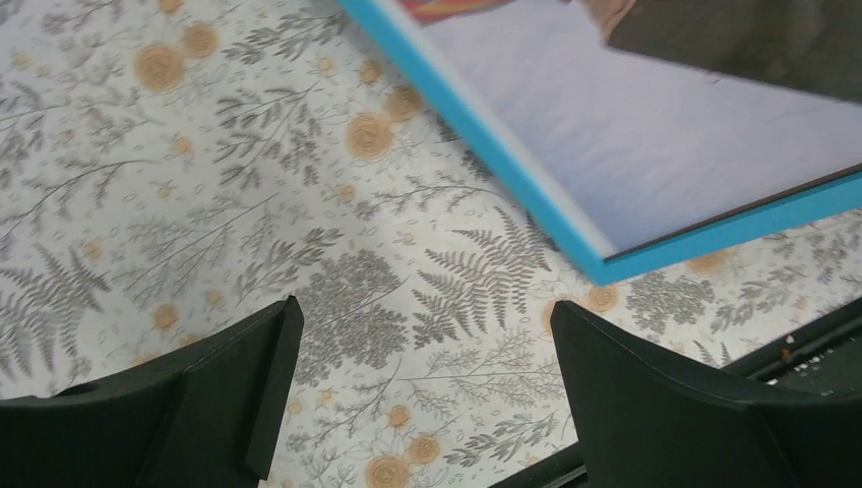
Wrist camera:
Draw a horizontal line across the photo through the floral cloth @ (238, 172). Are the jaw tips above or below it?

below

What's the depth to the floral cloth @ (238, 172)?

37.1cm

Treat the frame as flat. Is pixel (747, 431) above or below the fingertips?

below

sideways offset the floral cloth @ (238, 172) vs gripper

left 16.4cm

